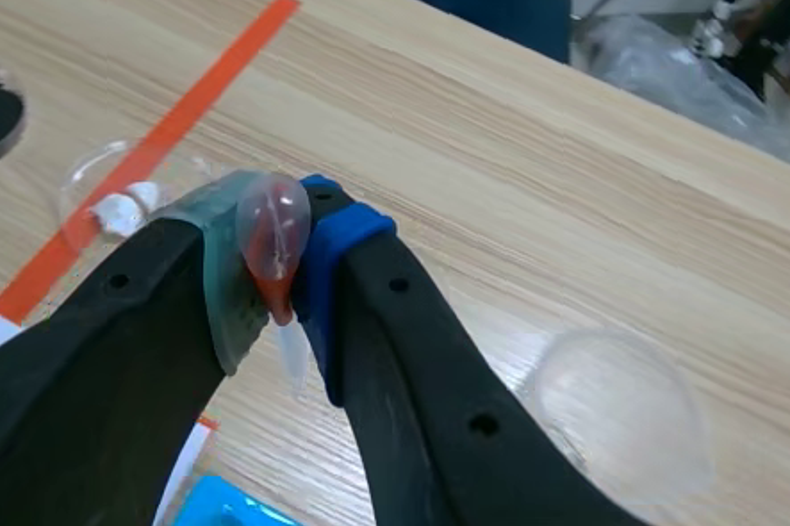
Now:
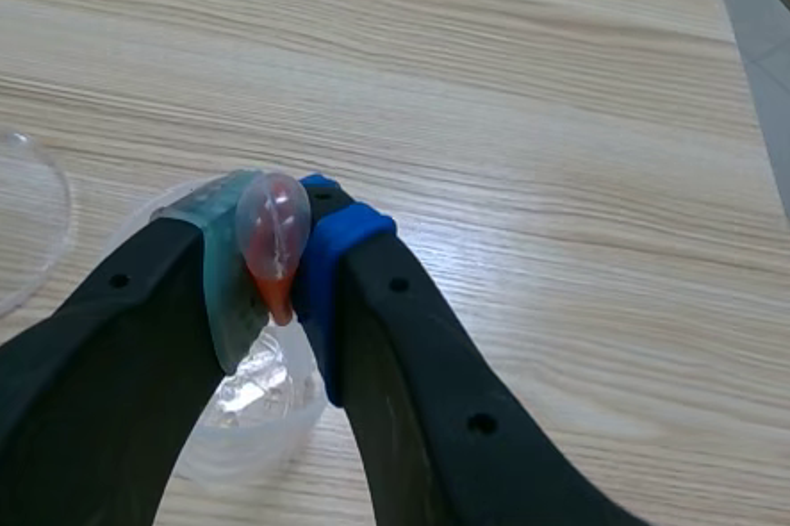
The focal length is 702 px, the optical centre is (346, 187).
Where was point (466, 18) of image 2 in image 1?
[724, 230]
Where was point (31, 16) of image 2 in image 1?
[408, 152]
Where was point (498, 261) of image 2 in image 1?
[733, 433]
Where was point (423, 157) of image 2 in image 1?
[682, 334]
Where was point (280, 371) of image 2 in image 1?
hidden
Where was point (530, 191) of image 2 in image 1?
[763, 385]
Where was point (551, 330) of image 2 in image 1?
[771, 501]
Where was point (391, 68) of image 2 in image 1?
[662, 256]
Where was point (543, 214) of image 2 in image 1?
[772, 407]
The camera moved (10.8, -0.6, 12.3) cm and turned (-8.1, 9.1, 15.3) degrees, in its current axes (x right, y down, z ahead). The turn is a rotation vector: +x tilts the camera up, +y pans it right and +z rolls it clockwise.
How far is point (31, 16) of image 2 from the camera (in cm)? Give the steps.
In image 1: (408, 152)
Lens distortion: small
Corrected for the turn = (408, 152) rotated by (8.1, -9.1, -15.3) degrees = (272, 52)
Disparity in x = 272 - 31 = 241 px
Pixels from centre = 272 - 346 = -74 px
Depth = (focal length * move right - pixels from centre * move ahead) / disparity = (702 * 10.8 - (-74) * 12.3) / 241 = (7581.6 - (-910.2)) / 241 = 8491.8 / 241 = 35.2 cm
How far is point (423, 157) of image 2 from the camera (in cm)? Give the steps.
In image 1: (682, 334)
Lens distortion: small
Corrected for the turn = (682, 334) rotated by (8.1, -9.1, -15.3) degrees = (564, 155)
Disparity in x = 564 - 423 = 141 px
Pixels from centre = 564 - 346 = 218 px
Depth = (focal length * move right - pixels from centre * move ahead) / disparity = (702 * 10.8 - 218 * 12.3) / 141 = (7581.6 - 2681.4) / 141 = 4900.2 / 141 = 34.8 cm
